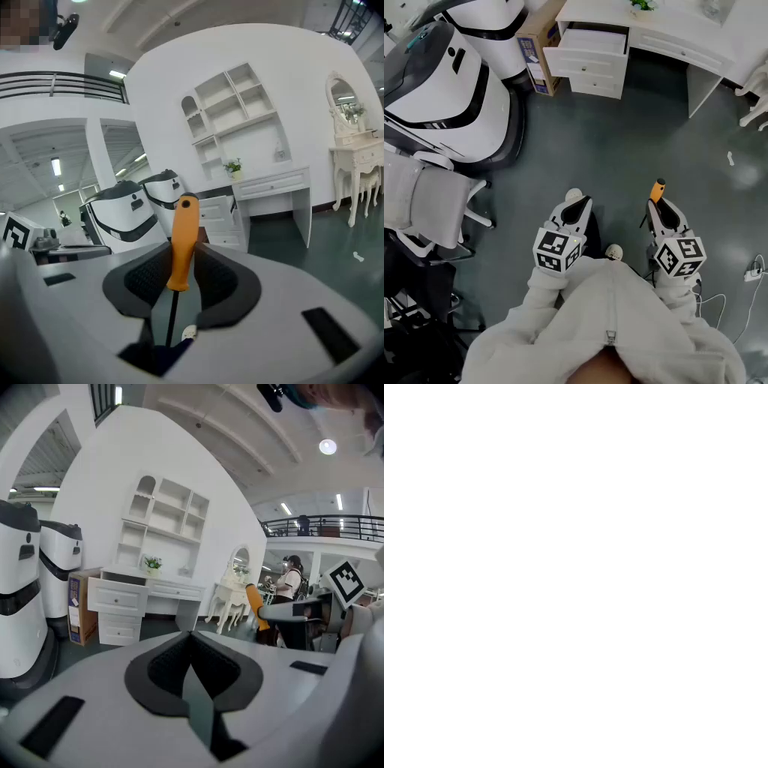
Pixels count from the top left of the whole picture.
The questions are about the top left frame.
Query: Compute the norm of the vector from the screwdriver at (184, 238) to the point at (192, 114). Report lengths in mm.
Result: 1445 millimeters
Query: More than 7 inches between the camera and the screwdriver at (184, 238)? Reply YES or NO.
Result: NO
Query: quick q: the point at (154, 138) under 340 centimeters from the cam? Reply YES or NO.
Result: YES
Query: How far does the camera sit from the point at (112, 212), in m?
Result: 0.787 meters
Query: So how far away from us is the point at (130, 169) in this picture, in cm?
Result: 511.5 centimeters
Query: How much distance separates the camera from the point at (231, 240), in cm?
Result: 108.8 centimeters
